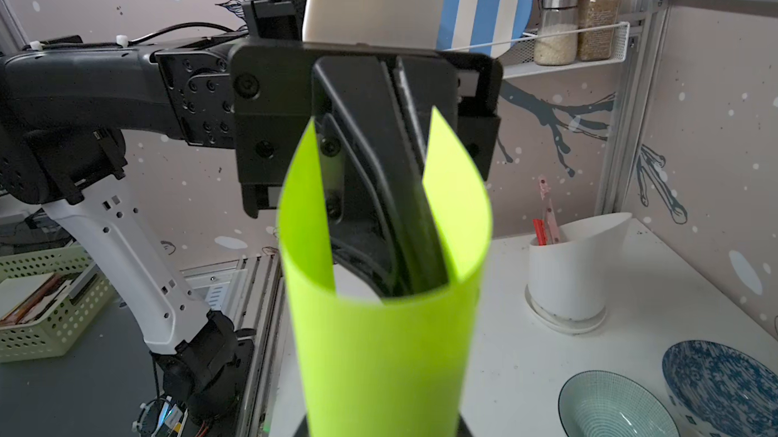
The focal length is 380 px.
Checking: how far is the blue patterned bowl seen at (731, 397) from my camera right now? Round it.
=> 45cm
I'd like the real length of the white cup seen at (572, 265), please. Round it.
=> 16cm
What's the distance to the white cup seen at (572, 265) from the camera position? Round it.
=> 50cm
